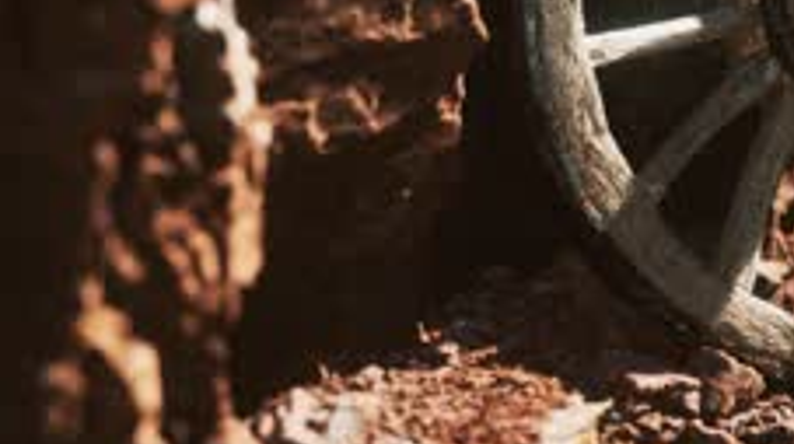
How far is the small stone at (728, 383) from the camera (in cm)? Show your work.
Edges: (698, 383), (766, 383)
Physical size ≈ 13.0 cm
Size in pixels = 766 - 698 = 68 px
Focal length ≈ 1860 px
Distance from the camera = focal length · physical size / size in pixels = 1860 · 13.0 / 68 = 355.6 cm
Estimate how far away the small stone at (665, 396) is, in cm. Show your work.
Edges: (618, 382), (703, 400)
Physical size ≈ 16.6 cm
Size in pixels = √((703 - 618)² + (400 - 382)²) = 87 px
Distance from the camera = focal length · physical size / size in pixels = 1860 · 16.6 / 87 = 354.9 cm
